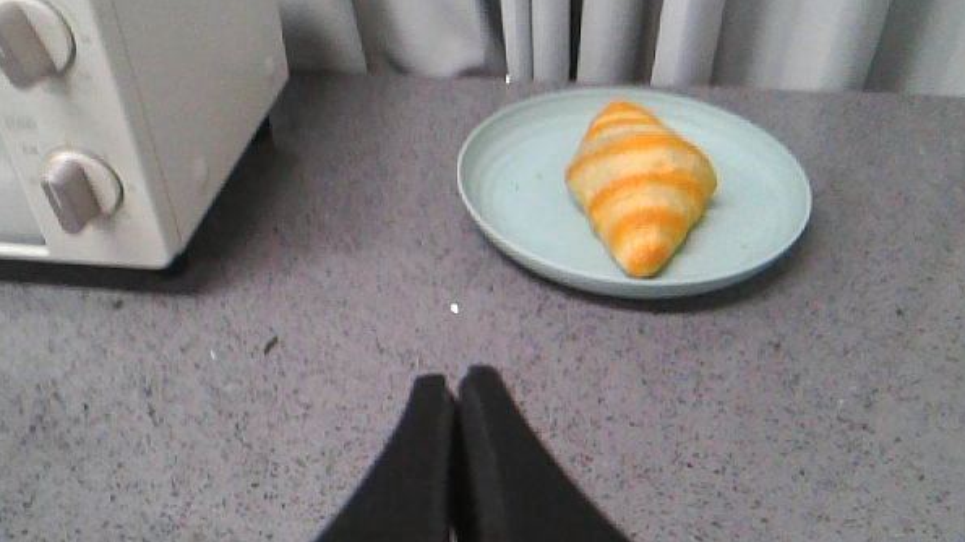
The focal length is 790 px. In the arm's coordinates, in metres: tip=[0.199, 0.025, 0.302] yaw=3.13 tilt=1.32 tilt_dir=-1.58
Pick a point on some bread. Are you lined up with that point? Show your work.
Bread: at (643, 184)
Where the gripper would land if it went straight down: below the image
Offset right in the image ≈ 0.102 m
Offset up in the image ≈ 0.285 m
Image right, in the arm's axes = (cos(yaw), sin(yaw)) = (cos(3.13), sin(3.13)) = (-1.000, 0.012)
Image up, in the arm's axes = (-sin(yaw), cos(yaw)) = (-0.012, -1.000)
Move = offset right · image right + offset up · image up = 0.102 · (-1.000, 0.012) + 0.285 · (-0.012, -1.000) = (-0.105, -0.284) m
New position = tip + move = (0.199, 0.025) + (-0.105, -0.284) = (0.094, -0.259) m
Length of the move = √((-0.105)² + (-0.284)²) = 0.303 m
Lined up (within 0.02 m)? 0.303 ≥ 0.02, so no
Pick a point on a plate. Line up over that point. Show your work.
Plate: at (513, 159)
Where the gripper would land if it went straight down: below the image
Offset right in the image ≈ 0.037 m
Offset up in the image ≈ 0.367 m
Image right, in the arm's axes = (cos(yaw), sin(yaw)) = (cos(3.13), sin(3.13)) = (-1.000, 0.012)
Image up, in the arm's axes = (-sin(yaw), cos(yaw)) = (-0.012, -1.000)
Move = offset right · image right + offset up · image up = 0.037 · (-1.000, 0.012) + 0.367 · (-0.012, -1.000) = (-0.041, -0.367) m
New position = tip + move = (0.199, 0.025) + (-0.041, -0.367) = (0.158, -0.342) m
Length of the move = √((-0.041)² + (-0.367)²) = 0.369 m
Lined up before the move (within 0.02 m)? 0.369 ≥ 0.02, so no
